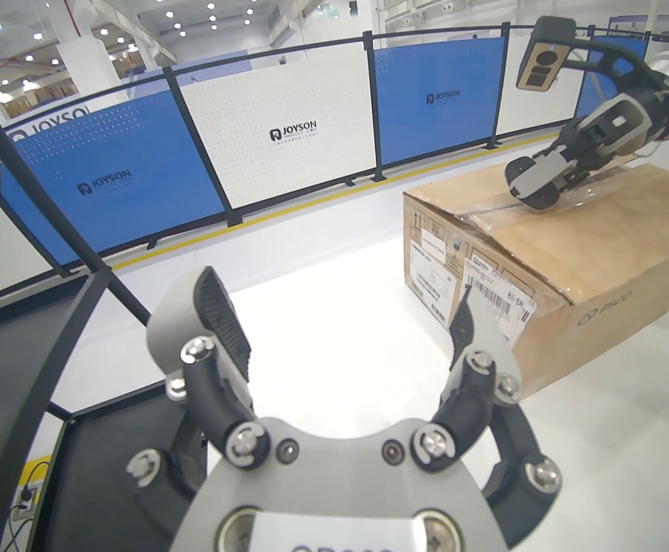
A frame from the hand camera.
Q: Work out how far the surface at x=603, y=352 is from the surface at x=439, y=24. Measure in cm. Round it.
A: About 514 cm
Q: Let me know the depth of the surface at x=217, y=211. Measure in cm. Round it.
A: About 224 cm
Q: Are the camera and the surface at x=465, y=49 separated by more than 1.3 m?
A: Yes
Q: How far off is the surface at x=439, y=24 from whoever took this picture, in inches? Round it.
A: About 136 in
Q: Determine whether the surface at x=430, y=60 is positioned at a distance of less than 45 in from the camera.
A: No
